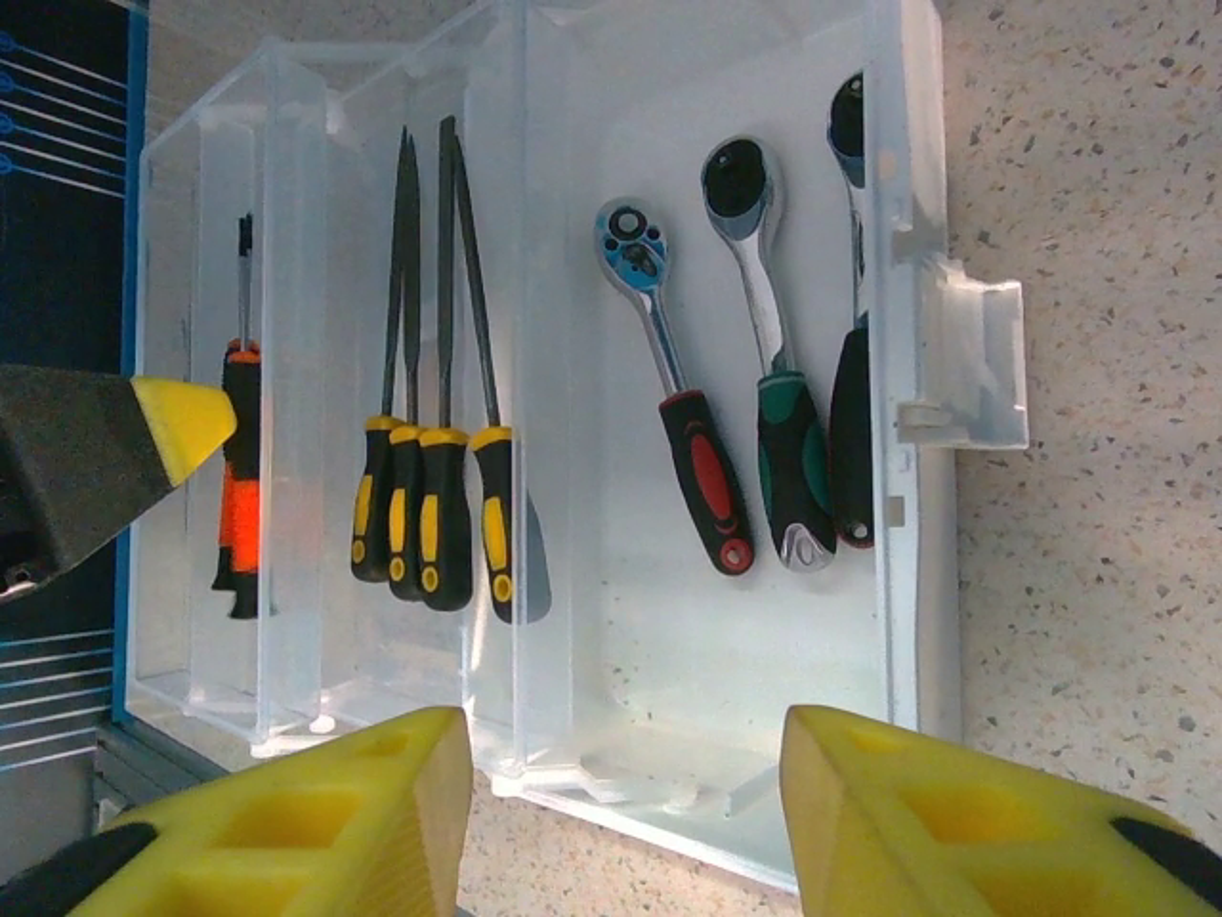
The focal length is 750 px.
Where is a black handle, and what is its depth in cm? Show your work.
Pixel: (711, 488)
Opposite edges: (679, 394), (739, 574)
Apparent span = √((739 - 679)² + (574 - 394)²) = 190 px
Real span ≈ 6.7 cm
Depth = focal length × real span / apparent span = 750 × 6.7 / 190 = 26.4 cm
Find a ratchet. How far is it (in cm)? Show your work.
Pixel: (631, 239)
Opposite edges: (615, 199), (740, 574)
Apparent span = √((740 - 615)² + (574 - 199)²) = 395 px
Real span ≈ 15.2 cm
Depth = focal length × real span / apparent span = 750 × 15.2 / 395 = 28.9 cm
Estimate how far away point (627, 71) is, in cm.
31.3
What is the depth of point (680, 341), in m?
0.289
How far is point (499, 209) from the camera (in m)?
0.259
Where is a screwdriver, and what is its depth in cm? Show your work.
Pixel: (443, 444)
Opposite edges: (446, 117), (446, 610)
Apparent span = 610 - 117 = 493 px
Real span ≈ 17.6 cm
Depth = focal length × real span / apparent span = 750 × 17.6 / 493 = 26.8 cm
